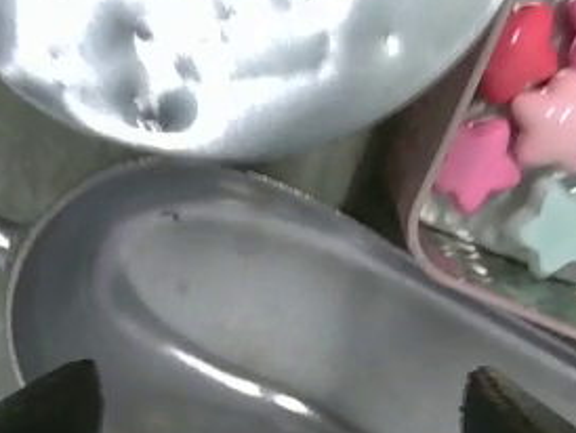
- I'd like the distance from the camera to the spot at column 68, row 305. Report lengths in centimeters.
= 21.6
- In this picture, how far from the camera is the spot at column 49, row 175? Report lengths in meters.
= 0.217
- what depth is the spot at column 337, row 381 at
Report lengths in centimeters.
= 23.0
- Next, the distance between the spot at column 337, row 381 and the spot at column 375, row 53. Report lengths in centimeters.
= 13.9
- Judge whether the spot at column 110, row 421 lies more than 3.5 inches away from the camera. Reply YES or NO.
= YES.
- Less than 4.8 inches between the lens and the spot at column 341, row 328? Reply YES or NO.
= NO.
